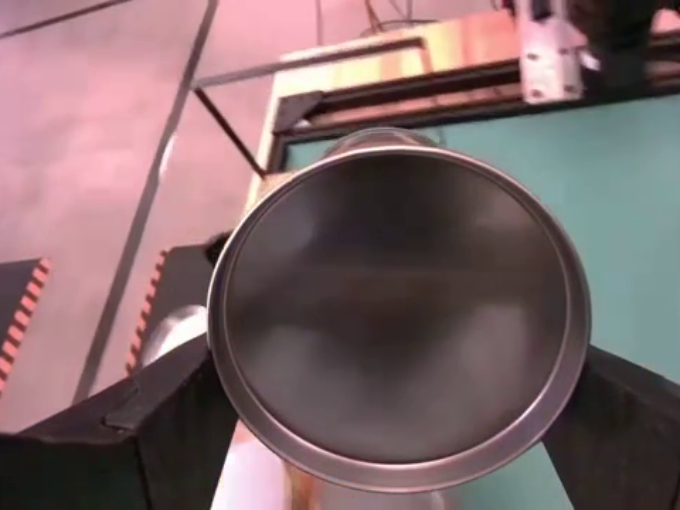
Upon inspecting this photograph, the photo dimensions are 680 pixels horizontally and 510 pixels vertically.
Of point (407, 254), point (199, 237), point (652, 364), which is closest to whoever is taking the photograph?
point (407, 254)

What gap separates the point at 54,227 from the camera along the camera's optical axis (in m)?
2.121

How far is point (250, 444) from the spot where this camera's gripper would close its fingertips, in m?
0.198

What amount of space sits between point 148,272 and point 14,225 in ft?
3.106

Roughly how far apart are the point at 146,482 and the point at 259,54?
2253 millimetres

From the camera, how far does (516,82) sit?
48.4 cm

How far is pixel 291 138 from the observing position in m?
0.552

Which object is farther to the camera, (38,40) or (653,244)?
(38,40)

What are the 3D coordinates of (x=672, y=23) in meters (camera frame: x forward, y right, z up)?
(0.431, 0.314, 0.219)

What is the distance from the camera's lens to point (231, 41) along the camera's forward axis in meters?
2.199

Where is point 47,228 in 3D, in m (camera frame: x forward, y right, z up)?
(2.132, -1.368, 0.122)

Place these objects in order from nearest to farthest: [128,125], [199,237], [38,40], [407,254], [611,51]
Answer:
[407,254]
[611,51]
[199,237]
[128,125]
[38,40]

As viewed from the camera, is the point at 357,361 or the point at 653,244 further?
the point at 653,244

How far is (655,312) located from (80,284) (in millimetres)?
2056

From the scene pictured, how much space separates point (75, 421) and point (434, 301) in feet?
0.199

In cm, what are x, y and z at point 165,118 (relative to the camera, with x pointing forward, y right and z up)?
(217.7, -83.1, 64.8)

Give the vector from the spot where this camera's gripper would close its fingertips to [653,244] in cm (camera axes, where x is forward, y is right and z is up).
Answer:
(26.6, 24.9, 2.9)

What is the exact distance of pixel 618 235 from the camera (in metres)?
0.387

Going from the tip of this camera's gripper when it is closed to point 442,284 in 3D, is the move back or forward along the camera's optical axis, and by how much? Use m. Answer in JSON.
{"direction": "back", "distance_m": 0.023}

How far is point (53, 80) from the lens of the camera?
266.8 cm

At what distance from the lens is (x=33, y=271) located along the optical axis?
2041 mm

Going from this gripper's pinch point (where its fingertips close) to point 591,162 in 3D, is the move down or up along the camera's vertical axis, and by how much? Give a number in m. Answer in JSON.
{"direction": "up", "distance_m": 0.106}

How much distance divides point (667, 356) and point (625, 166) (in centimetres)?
17.2

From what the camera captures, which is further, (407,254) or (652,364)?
(652,364)

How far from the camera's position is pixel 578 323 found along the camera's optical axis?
0.080m

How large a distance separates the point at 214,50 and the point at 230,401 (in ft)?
7.978

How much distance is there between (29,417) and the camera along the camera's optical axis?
1.708 meters
